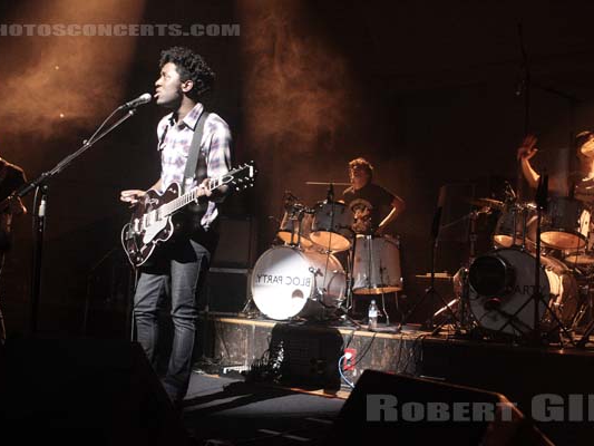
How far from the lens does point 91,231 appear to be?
359 inches

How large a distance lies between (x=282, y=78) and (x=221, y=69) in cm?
84

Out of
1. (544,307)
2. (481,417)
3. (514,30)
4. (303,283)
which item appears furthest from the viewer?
(514,30)

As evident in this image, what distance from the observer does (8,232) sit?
18.2ft

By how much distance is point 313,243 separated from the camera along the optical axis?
797 centimetres

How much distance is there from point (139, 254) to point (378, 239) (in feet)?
11.1

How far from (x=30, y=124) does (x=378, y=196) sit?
13.8ft

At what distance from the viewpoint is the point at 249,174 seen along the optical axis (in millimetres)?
4297

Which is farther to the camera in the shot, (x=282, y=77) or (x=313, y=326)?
(x=282, y=77)

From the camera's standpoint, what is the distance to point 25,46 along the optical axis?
8.38 meters

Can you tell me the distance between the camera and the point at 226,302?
8231 millimetres

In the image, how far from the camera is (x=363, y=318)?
321 inches

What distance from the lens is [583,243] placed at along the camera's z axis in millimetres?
6495

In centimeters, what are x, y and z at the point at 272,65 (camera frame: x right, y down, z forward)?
(-31, -202, 929)

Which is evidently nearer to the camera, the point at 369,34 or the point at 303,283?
the point at 303,283

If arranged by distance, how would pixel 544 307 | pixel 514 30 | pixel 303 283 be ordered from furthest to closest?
pixel 514 30
pixel 303 283
pixel 544 307

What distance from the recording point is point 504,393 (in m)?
5.40

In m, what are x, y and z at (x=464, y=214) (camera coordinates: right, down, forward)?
(1.88, -0.09, 8.20)

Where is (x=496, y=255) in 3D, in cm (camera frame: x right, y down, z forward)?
(166, 27, 608)

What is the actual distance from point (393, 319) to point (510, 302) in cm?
278

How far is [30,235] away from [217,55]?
10.7 ft

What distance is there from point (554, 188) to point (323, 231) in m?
3.22

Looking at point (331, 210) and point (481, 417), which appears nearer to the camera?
point (481, 417)
